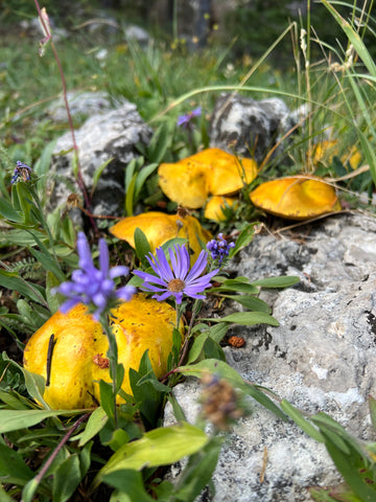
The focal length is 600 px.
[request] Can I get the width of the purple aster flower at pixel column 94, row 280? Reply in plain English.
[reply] Probably around 2.9 cm.
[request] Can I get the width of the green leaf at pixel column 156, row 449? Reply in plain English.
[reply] Probably around 1.5 cm.
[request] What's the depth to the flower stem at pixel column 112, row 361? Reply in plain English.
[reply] The flower stem at pixel column 112, row 361 sits about 26.3 cm away.
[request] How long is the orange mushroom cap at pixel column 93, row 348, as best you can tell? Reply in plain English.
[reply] It comes to about 8.0 cm.
